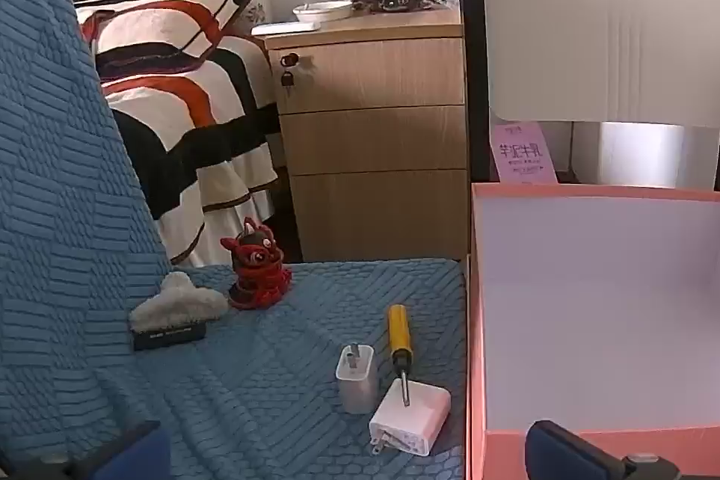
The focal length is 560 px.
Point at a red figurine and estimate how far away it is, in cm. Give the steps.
Pixel: (258, 274)
Edge pixels: (251, 218), (263, 309)
Size in the image = √((263 - 251)² + (309 - 218)²) = 92 px
True size ≈ 10.0 cm
Depth = focal length × true size / size in the image = 560 × 10.0 / 92 = 60.9 cm
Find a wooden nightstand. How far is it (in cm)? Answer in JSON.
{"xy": [370, 131], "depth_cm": 110.7}
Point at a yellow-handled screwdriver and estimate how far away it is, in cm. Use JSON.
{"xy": [400, 334], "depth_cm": 50.6}
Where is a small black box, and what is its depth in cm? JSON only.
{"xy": [170, 338], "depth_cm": 57.9}
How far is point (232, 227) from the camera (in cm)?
100.2
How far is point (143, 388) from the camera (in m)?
0.530
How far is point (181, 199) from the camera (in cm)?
80.4
